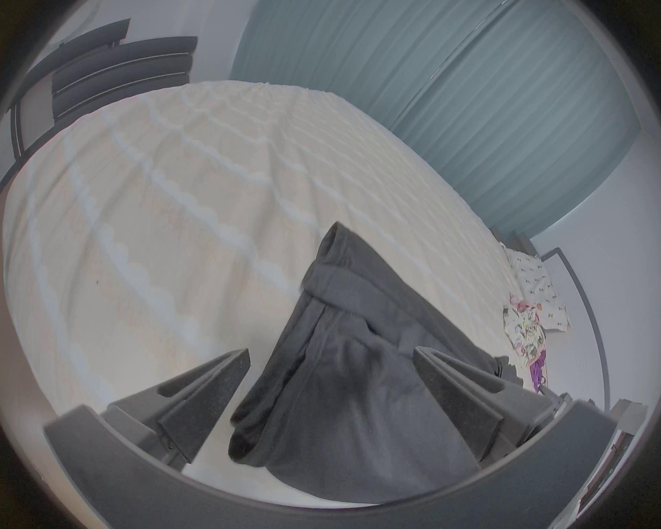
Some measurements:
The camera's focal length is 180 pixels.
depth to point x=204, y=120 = 20.4 centimetres
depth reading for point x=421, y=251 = 29.2 centimetres
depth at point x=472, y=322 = 27.7 centimetres
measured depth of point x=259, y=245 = 15.1 centimetres
